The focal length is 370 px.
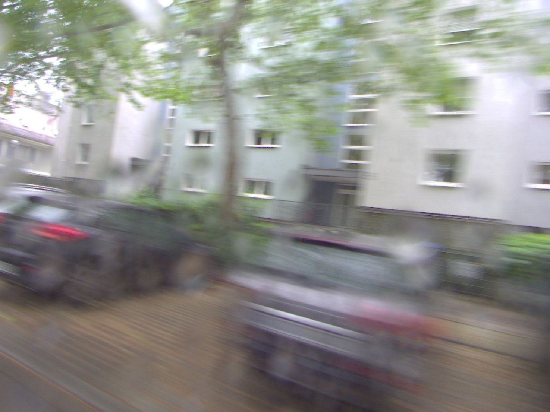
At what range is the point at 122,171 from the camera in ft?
82.6

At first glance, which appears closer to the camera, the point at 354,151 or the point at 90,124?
the point at 354,151

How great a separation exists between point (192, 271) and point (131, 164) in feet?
69.2

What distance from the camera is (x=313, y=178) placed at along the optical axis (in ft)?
67.6

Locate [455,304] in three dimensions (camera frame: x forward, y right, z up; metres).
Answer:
(9.61, 4.60, -2.44)

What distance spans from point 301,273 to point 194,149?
20.9 m

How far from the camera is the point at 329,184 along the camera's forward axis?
2072 cm

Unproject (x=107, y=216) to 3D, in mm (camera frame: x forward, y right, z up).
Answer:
(5308, -2485, -154)

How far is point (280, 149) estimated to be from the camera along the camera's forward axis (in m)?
20.0

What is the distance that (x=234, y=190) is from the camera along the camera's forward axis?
29.1 feet

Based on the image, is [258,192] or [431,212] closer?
[431,212]

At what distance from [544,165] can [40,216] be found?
17271mm

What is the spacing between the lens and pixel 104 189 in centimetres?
2428

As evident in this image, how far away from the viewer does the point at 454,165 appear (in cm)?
1519

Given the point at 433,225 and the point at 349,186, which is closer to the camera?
the point at 433,225

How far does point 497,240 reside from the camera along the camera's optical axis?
11915mm

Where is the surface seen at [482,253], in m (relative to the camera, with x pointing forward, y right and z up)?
(10.55, 5.78, -1.28)

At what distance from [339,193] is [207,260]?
1417 centimetres

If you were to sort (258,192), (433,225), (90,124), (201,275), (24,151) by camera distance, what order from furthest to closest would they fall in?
(24,151) → (90,124) → (258,192) → (433,225) → (201,275)

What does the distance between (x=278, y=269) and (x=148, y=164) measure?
23.6 m

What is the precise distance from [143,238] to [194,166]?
57.2 feet

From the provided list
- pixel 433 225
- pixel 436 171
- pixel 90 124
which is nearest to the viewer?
pixel 433 225

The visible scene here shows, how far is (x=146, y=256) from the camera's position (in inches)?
225
